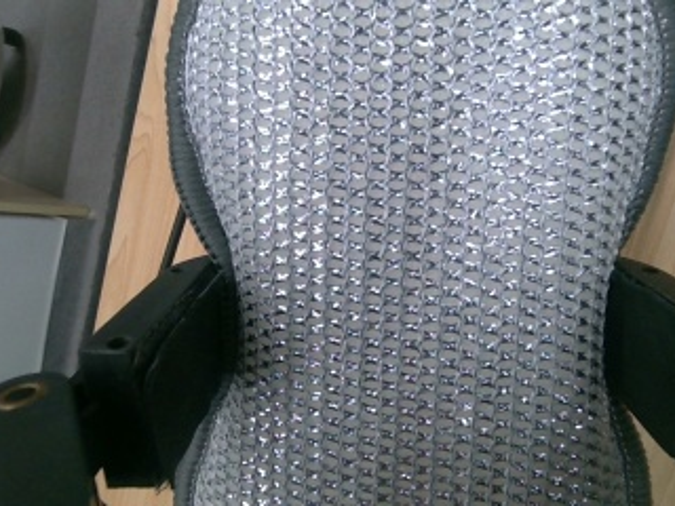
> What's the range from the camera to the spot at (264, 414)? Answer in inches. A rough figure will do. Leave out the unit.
3
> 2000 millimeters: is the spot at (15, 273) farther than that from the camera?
No
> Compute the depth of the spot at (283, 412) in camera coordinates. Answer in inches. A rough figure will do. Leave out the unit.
3
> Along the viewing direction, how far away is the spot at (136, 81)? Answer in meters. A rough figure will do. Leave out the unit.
1.20
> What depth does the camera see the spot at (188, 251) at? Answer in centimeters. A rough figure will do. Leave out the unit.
34
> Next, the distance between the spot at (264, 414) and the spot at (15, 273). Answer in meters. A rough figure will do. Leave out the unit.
1.41
